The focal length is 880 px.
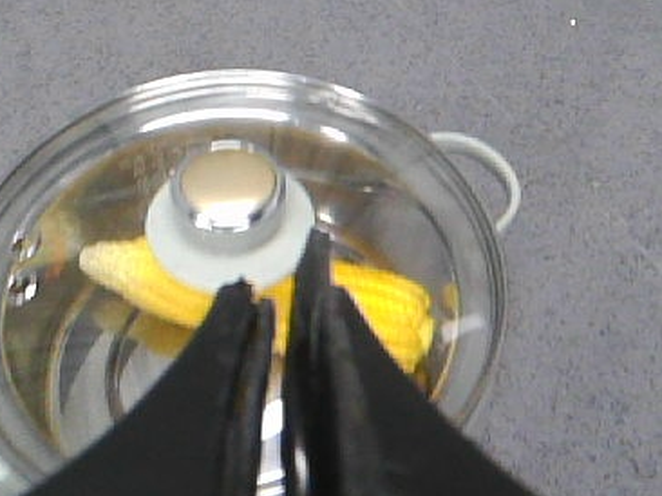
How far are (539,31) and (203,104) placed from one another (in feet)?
1.224

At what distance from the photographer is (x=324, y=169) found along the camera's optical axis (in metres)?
0.464

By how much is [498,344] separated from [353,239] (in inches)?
4.46

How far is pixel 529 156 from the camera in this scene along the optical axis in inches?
25.03

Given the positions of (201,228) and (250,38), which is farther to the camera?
(250,38)

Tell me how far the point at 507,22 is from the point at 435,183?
1.128ft

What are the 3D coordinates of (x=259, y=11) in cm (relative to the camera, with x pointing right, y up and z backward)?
(-6.0, 19.8, -72.8)

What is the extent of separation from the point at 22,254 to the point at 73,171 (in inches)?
1.92

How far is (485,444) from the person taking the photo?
50.2 cm

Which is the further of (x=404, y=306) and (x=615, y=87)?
(x=615, y=87)

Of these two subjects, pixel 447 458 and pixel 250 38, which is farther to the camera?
pixel 250 38

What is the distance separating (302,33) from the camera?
28.08 inches

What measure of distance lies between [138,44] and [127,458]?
2.167ft

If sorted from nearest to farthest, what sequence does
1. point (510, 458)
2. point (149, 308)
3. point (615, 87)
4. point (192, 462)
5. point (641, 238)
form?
point (192, 462) → point (149, 308) → point (510, 458) → point (641, 238) → point (615, 87)

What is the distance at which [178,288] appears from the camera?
0.373 meters

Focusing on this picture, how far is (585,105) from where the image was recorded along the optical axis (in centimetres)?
66.9

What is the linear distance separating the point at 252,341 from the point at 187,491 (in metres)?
0.042

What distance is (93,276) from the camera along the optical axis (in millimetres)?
423

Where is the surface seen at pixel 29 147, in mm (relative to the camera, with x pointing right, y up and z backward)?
(-214, 71, -621)

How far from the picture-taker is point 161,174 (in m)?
0.456

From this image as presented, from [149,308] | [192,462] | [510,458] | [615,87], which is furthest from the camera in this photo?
[615,87]

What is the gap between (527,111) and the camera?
2.181 ft

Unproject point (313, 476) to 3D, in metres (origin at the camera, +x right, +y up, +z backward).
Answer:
(-0.002, -0.024, -0.099)
